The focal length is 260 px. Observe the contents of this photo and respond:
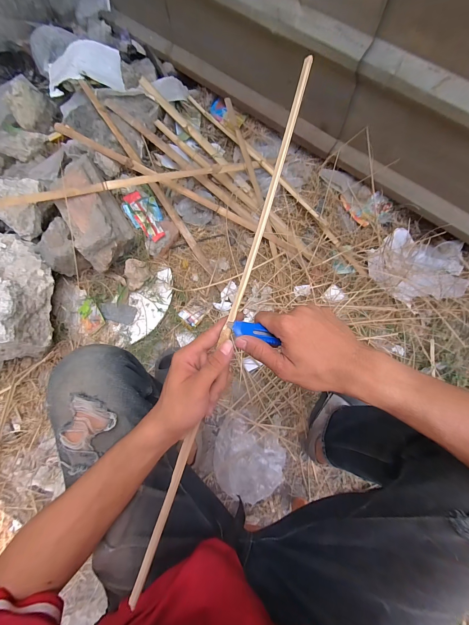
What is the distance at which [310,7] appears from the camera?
0.618 m

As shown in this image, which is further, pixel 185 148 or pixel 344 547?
pixel 185 148

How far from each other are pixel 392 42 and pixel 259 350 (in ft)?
2.588

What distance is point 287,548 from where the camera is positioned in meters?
0.405

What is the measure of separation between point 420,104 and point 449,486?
2.563 feet

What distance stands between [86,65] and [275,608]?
1542 millimetres

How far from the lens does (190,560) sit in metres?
0.382

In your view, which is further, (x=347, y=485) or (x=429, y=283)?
(x=429, y=283)

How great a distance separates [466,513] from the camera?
0.874ft

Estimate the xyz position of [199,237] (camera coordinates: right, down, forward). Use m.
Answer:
(-0.116, -0.253, 0.887)

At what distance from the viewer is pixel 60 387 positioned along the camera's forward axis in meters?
0.326

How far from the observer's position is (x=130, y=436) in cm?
29.6

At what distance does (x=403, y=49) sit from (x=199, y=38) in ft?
2.175

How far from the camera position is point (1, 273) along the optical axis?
710 millimetres

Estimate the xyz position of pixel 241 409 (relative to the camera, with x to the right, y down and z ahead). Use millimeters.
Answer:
(19, 281, 763)

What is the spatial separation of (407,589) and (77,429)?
42.1cm

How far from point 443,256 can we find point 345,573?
87.1 centimetres

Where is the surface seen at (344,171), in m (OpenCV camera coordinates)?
(0.360, -0.463, 0.869)

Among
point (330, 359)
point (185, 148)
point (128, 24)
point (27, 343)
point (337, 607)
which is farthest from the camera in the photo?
point (128, 24)

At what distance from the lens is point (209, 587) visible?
346mm

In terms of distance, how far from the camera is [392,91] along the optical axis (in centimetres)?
62.9

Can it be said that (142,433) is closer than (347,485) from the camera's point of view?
Yes

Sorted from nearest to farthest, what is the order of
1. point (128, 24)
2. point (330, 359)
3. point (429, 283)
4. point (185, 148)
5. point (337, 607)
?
point (330, 359) → point (337, 607) → point (429, 283) → point (185, 148) → point (128, 24)
